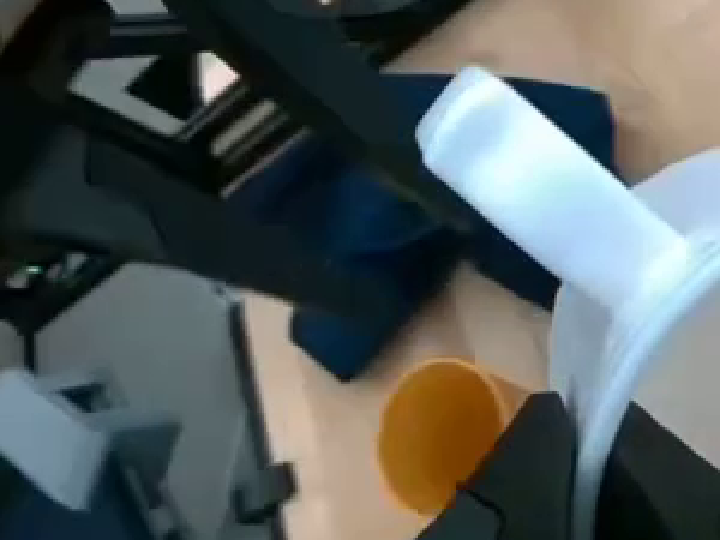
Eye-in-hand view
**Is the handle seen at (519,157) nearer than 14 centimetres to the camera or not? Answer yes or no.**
yes

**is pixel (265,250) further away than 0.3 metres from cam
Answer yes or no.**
no

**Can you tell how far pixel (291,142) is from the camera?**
The depth is 59.1 centimetres.

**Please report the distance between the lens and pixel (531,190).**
9.5 centimetres, roughly.

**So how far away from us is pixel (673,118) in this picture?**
Depth: 44.4 centimetres.

